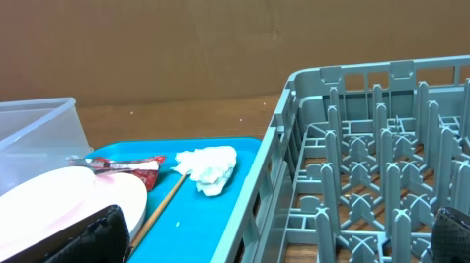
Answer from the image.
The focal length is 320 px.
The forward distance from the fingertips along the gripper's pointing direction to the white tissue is 0.26m.
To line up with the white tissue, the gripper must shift left.
